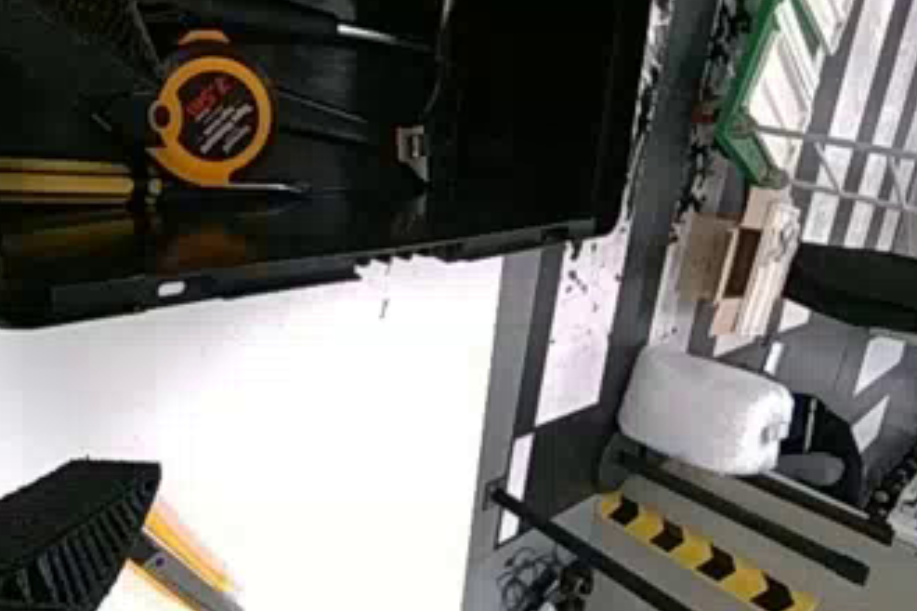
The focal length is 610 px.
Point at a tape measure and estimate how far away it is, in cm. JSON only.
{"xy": [210, 112], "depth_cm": 32.1}
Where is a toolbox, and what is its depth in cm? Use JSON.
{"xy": [441, 140], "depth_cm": 46.5}
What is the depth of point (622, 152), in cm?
38.8
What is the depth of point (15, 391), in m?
0.323
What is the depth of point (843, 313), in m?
2.937
